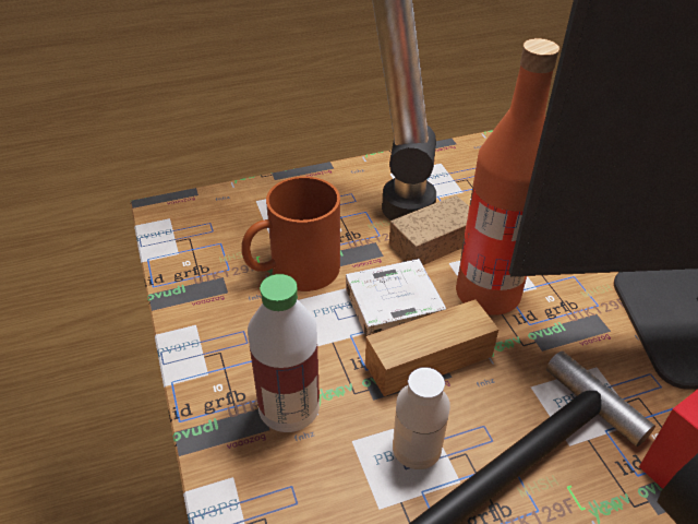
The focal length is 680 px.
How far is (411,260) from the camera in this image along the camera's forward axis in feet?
2.652

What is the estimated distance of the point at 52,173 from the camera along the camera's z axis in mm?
2362

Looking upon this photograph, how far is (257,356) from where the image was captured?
582 millimetres

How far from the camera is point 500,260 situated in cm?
70.4

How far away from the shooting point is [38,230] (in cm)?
213.9

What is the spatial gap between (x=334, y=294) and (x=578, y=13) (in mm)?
408

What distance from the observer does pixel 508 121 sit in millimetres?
625

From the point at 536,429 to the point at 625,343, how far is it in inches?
6.99

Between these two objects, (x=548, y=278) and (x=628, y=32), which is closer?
(x=628, y=32)

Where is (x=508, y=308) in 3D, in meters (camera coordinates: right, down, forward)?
(0.179, 0.052, 0.760)

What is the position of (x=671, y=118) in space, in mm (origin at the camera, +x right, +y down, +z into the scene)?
(265, -118, 556)

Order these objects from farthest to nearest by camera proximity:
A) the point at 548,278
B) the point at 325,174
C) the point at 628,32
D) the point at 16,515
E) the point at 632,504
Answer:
1. the point at 16,515
2. the point at 325,174
3. the point at 548,278
4. the point at 632,504
5. the point at 628,32

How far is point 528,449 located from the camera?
0.609 m

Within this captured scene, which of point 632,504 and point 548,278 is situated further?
point 548,278

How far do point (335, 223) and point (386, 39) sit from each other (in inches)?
7.97

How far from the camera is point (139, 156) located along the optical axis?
8.000 feet

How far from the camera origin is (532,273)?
2.204 feet

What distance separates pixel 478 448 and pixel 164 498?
106.2 centimetres

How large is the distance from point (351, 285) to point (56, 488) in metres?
1.103

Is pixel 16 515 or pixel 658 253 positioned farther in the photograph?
pixel 16 515

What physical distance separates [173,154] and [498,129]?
6.527 ft

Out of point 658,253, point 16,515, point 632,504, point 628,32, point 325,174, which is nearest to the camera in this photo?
point 628,32

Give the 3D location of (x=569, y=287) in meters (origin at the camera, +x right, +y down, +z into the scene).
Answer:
(0.259, 0.030, 0.794)
